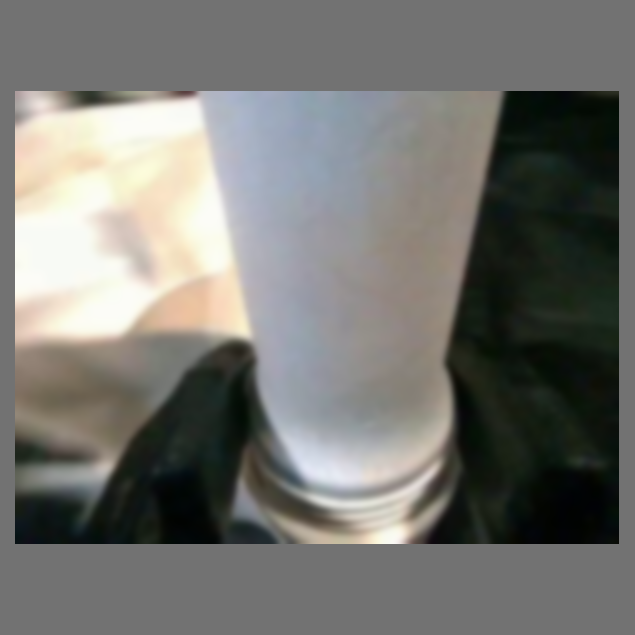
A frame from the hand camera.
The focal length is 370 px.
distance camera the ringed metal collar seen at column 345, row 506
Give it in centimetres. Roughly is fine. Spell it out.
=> eight centimetres
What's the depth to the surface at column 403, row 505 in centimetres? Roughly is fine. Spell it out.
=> eight centimetres
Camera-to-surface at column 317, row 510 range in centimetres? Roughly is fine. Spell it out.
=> eight centimetres
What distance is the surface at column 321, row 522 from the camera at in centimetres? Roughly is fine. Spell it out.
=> eight centimetres
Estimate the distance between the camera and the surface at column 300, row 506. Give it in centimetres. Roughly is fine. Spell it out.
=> eight centimetres
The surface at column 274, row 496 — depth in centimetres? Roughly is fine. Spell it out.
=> eight centimetres
